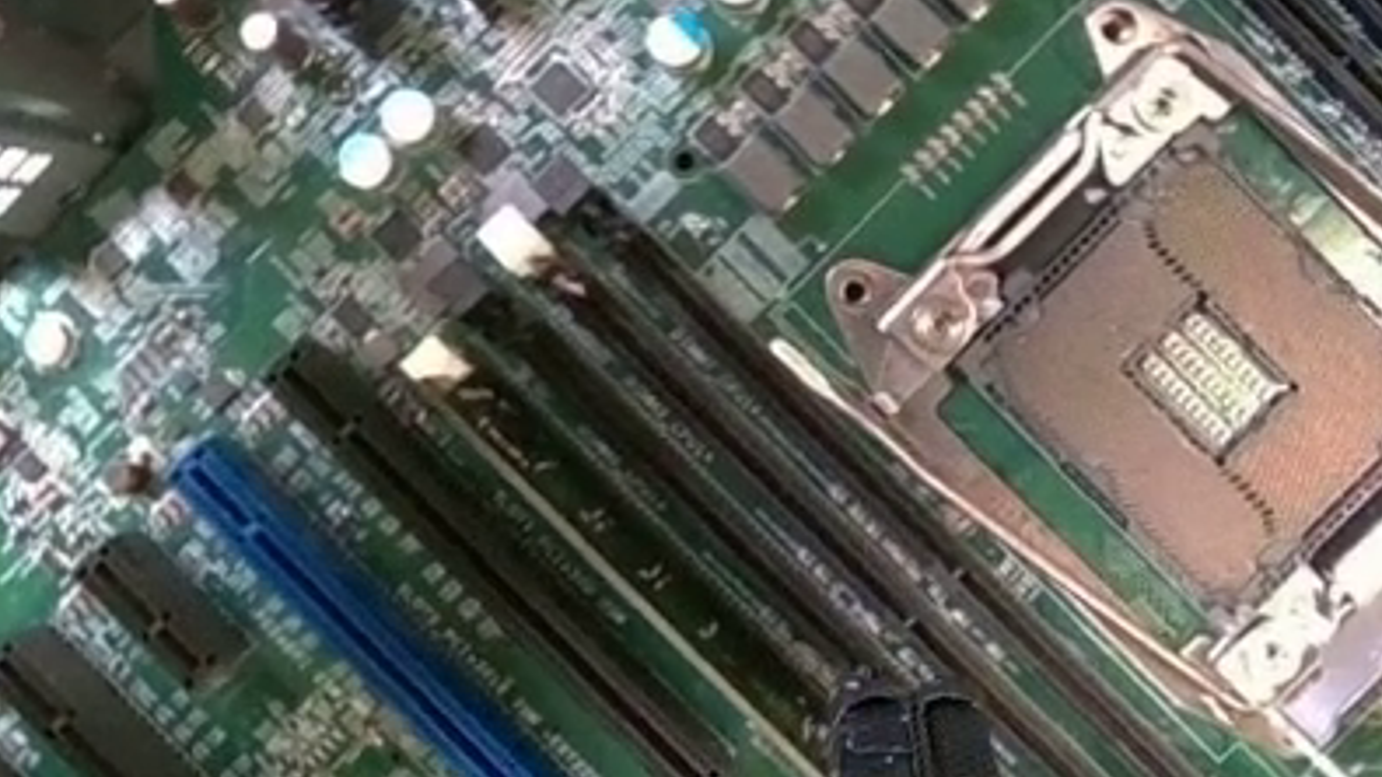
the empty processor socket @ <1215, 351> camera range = 8.1 inches
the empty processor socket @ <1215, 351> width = 2.3 inches
